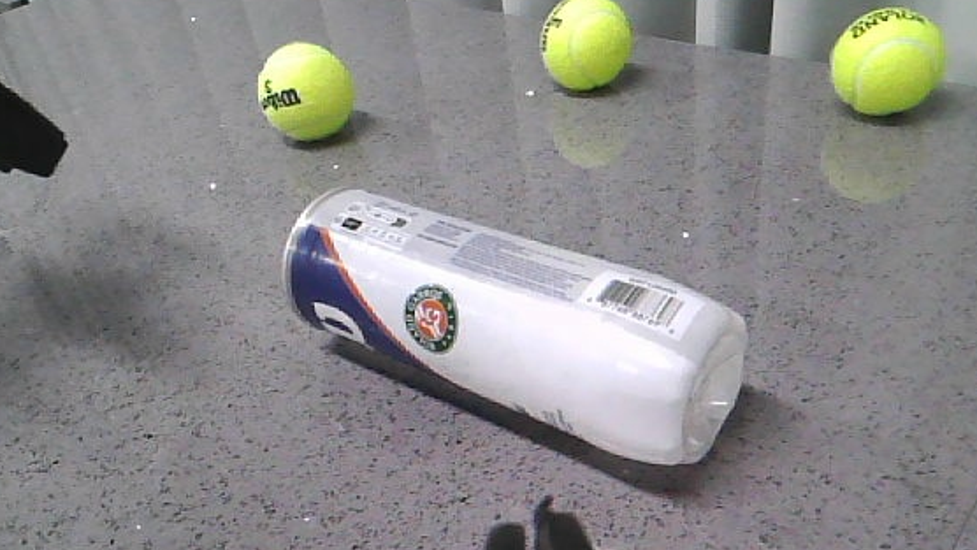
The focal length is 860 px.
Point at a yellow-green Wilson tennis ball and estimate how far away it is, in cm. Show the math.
Position in the image: (586, 32)
Edges: (542, 55), (630, 26)
Apparent size = √((630 - 542)² + (55 - 26)²) = 93 px
Real size ≈ 6.4 cm
Distance from the camera = focal length × real size / apparent size = 860 × 6.4 / 93 = 59.2 cm
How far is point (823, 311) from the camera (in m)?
0.398
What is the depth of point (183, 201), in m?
0.571
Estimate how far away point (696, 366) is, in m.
0.296
